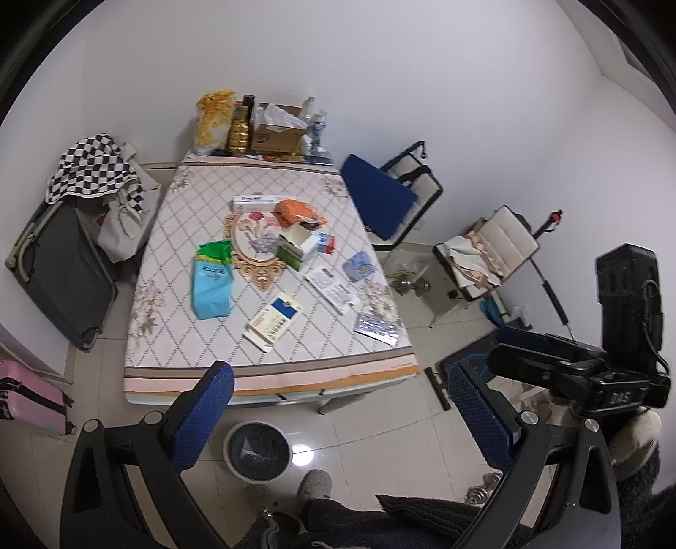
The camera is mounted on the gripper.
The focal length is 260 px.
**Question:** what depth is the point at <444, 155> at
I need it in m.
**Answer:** The point at <444, 155> sits about 1.443 meters away.

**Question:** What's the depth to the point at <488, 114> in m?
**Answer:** Its depth is about 1.180 meters.

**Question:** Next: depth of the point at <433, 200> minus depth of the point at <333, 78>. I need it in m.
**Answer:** Looks like 0.305 meters.

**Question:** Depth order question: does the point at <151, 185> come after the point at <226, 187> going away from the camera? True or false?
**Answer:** true

